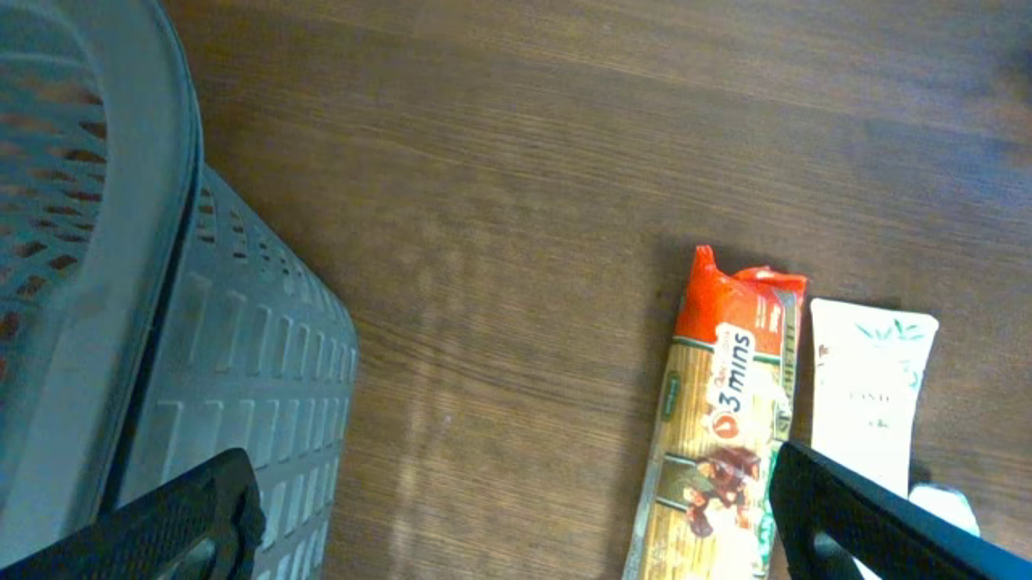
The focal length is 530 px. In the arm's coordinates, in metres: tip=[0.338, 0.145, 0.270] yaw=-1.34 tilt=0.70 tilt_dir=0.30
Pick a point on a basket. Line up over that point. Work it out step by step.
Basket: pixel (181, 340)
Spot straight below the gripper: (538, 434)
Gap right in the image ≈ -0.097 m
Gap up in the image ≈ 0.031 m
Image right, in the arm's axes = (cos(yaw), sin(yaw)) = (cos(-1.34), sin(-1.34)) = (0.229, -0.973)
Image up, in the arm's axes = (-sin(yaw), cos(yaw)) = (0.973, 0.229)
Move = gap right × image right + gap up × image up = -0.097 × (0.229, -0.973) + 0.031 × (0.973, 0.229) = (0.008, 0.101) m
Target = tip + move = (0.338, 0.145) + (0.008, 0.101) = (0.346, 0.246) m
Length of the move = √(0.008² + 0.101²) = 0.101 m
Already lined up (within 0.02 m)? 0.101 ≥ 0.02, so no
